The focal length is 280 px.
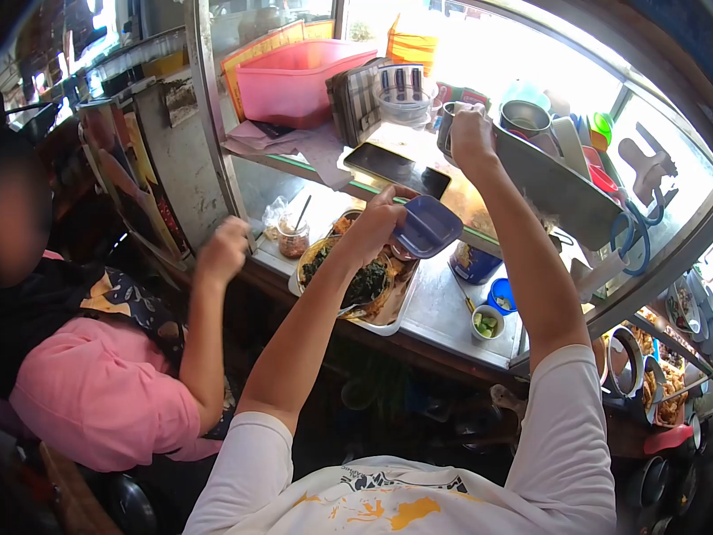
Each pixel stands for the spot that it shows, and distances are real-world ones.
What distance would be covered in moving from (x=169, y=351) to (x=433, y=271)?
659 mm

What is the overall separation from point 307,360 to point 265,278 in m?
0.535

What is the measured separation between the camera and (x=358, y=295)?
615 millimetres

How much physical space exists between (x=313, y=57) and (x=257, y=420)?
29.60 inches

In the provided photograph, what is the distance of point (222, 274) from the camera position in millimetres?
431

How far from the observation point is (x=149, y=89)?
0.359m

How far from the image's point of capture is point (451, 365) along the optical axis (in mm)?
622

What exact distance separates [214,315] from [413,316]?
451 mm

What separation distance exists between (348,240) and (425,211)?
0.395 feet

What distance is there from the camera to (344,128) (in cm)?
41.4

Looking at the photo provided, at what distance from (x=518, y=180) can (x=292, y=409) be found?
0.455 m

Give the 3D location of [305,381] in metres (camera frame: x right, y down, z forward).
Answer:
(-0.062, 0.138, 0.309)

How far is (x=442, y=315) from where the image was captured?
0.666 metres

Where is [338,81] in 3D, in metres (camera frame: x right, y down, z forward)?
(-0.032, -0.288, 0.354)

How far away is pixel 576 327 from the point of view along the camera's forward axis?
0.208 m

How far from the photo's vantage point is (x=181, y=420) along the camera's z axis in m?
0.279

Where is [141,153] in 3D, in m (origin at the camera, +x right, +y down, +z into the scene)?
(-0.481, -0.244, 0.428)

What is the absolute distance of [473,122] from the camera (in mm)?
304
